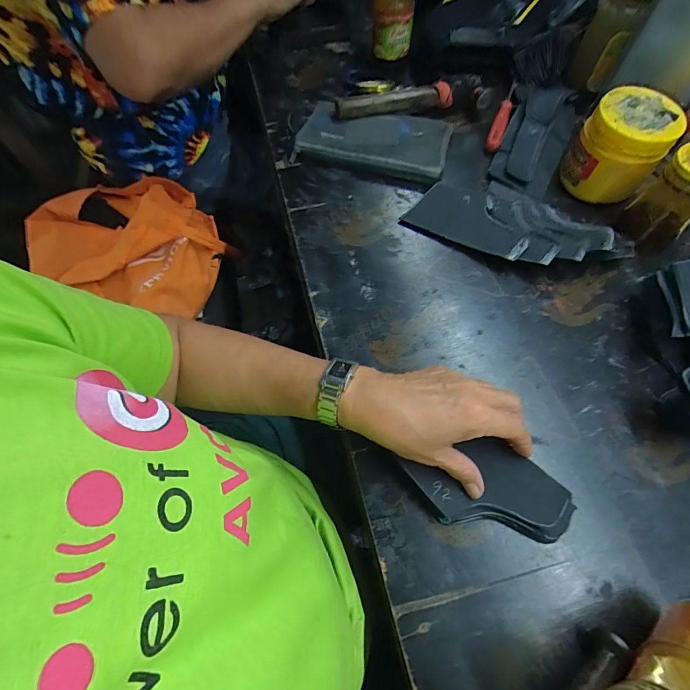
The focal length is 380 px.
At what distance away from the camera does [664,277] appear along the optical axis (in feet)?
1.229

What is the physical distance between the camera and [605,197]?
457 mm

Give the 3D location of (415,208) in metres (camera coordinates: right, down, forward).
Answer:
(0.090, -0.175, 0.479)

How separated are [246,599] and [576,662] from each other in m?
0.258

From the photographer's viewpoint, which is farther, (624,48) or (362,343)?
(624,48)

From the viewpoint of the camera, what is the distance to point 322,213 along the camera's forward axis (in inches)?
19.13

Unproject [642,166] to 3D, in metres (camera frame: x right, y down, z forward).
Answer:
(0.334, -0.200, 0.420)

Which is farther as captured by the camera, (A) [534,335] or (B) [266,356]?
(A) [534,335]

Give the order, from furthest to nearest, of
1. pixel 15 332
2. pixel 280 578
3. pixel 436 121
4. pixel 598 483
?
pixel 436 121, pixel 598 483, pixel 280 578, pixel 15 332

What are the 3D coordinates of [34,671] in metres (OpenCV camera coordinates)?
(-0.106, 0.111, 0.128)

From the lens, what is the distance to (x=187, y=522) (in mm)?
187

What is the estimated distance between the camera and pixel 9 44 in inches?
23.14

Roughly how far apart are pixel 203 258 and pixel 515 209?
0.524 metres

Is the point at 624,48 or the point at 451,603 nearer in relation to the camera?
the point at 451,603

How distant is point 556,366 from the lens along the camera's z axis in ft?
1.256

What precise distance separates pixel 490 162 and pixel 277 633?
0.553m

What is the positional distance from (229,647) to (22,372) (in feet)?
0.530

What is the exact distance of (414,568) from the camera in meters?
0.309

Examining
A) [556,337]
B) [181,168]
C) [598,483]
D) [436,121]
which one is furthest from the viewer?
[181,168]

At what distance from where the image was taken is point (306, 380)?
306 millimetres

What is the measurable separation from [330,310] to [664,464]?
1.143ft

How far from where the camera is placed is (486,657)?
0.284 m

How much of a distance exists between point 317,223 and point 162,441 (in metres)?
0.351
